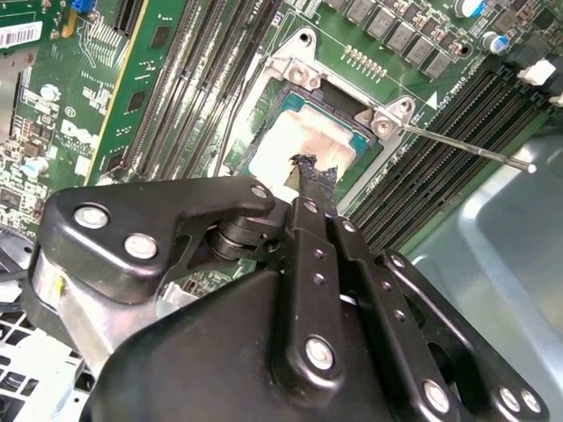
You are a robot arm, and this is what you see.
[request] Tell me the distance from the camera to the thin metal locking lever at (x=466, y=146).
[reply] 123 millimeters
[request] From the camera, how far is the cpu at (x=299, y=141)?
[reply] 167 millimeters
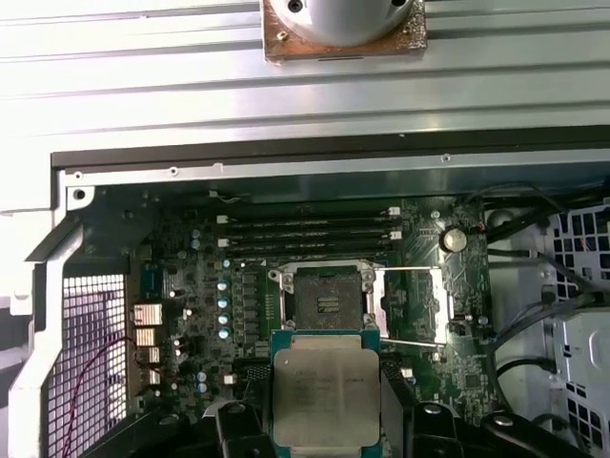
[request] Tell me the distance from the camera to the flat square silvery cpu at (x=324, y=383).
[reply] 156 millimeters
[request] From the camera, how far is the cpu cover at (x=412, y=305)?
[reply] 331 millimeters
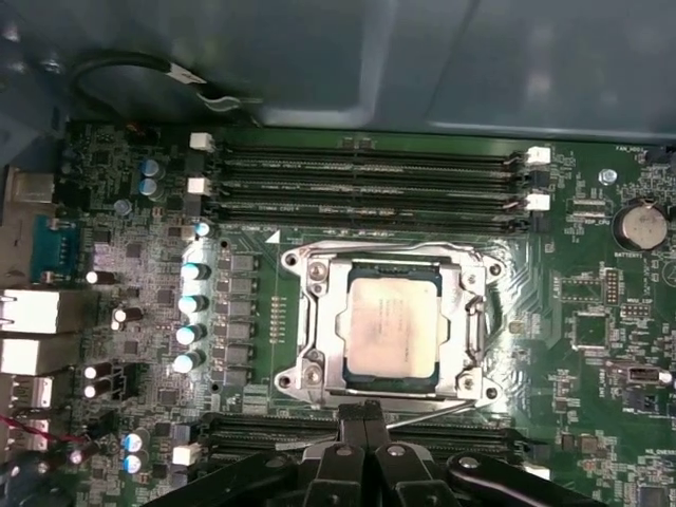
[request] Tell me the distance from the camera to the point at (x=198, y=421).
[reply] 178 millimeters
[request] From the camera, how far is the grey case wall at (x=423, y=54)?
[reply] 135 millimeters
